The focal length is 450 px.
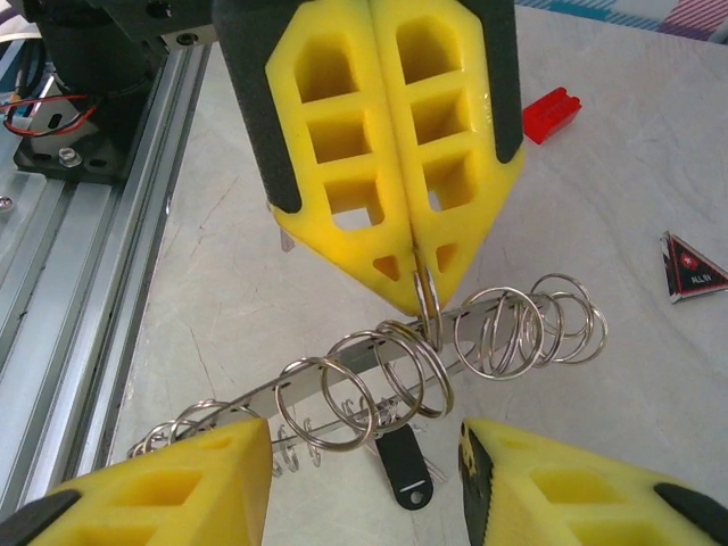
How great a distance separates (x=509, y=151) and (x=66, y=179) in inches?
12.45

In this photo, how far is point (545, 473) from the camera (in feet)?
0.23

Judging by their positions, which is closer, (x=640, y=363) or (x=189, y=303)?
(x=189, y=303)

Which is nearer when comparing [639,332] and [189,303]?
[189,303]

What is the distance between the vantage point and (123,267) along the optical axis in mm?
280

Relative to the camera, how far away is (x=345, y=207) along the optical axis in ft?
0.31

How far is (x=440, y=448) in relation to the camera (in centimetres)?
25.8

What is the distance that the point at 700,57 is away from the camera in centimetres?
57.1

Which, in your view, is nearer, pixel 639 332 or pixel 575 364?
pixel 575 364

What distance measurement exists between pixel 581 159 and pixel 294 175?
0.41 m

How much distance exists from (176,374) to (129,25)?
198 millimetres

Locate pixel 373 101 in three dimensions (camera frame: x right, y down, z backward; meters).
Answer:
(0.003, -0.031, -0.079)

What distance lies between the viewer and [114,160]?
0.31m

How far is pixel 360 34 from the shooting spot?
0.08 metres

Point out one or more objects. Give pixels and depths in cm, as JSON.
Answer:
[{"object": "small black tag", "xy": [404, 469], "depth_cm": 23.6}]

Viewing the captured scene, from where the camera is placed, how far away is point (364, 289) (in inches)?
11.90

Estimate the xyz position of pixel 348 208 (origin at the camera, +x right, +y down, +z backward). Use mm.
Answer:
(-2, -14, -95)

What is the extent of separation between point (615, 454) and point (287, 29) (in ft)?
1.00
